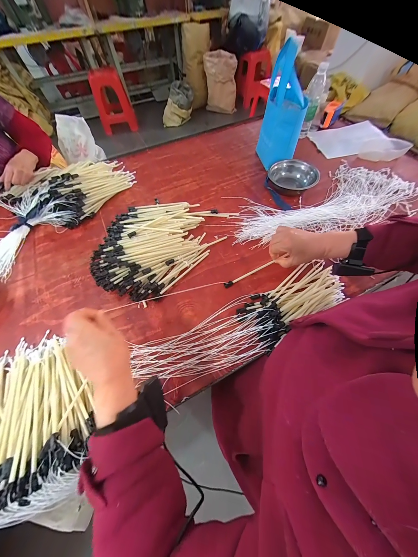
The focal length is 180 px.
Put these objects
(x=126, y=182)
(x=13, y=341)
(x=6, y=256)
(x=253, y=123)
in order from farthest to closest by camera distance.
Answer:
(x=253, y=123), (x=126, y=182), (x=6, y=256), (x=13, y=341)

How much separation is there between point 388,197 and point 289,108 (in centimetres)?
43.0

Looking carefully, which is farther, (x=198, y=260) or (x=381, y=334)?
(x=198, y=260)

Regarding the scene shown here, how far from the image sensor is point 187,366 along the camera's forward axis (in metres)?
0.382

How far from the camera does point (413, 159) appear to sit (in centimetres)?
69.8

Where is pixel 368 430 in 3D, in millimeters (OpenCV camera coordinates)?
(99, 95, 113)

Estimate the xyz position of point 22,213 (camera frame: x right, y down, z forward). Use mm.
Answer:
(-604, -210, 590)

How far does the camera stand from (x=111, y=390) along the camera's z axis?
9.34 inches

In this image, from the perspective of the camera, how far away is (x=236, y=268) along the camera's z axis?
493 millimetres

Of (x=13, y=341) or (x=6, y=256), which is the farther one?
(x=6, y=256)

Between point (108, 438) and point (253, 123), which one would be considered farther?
point (253, 123)

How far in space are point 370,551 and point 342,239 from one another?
41.9cm

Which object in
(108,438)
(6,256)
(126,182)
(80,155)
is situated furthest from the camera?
(80,155)

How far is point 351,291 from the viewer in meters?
0.453

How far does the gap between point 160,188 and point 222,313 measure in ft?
1.730

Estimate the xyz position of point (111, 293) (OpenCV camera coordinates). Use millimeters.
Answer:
(-253, 40, 472)

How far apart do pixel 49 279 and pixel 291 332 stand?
619 millimetres

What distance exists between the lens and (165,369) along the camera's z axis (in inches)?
15.02

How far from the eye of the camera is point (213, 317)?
432 mm

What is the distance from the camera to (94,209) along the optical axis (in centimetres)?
61.0

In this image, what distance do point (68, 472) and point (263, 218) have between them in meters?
0.703

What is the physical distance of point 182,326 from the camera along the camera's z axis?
424 mm

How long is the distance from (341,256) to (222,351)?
32.9 centimetres
